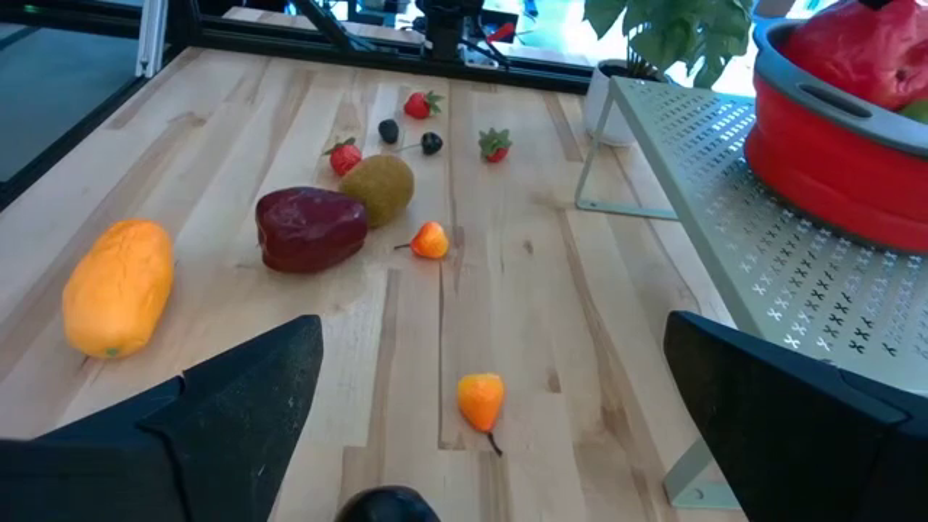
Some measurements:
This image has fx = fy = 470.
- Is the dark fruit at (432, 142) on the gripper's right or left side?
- Left
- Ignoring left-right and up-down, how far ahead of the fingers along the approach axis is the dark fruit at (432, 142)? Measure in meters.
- 0.445 m
